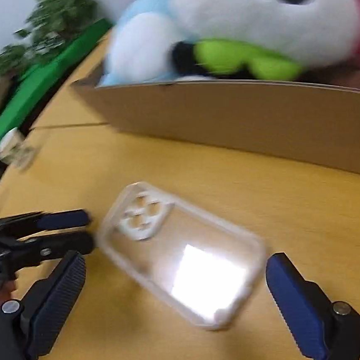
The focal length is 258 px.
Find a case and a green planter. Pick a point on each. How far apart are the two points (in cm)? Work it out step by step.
Case: at (181, 256), depth: about 21.1 cm
Green planter: at (47, 77), depth: about 99.7 cm
Offset across the image: about 78.2 cm
Depth offset = 99.7 - 21.1 = 78.6 cm
Distance = sqrt(offset across the image^2 + depth offset^2) = sqrt(78.2^2 + 78.6^2) = 110.9 cm
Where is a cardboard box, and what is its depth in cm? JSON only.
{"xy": [297, 127], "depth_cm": 15.9}
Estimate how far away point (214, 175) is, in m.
0.236
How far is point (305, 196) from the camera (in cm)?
17.8
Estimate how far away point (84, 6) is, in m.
1.011
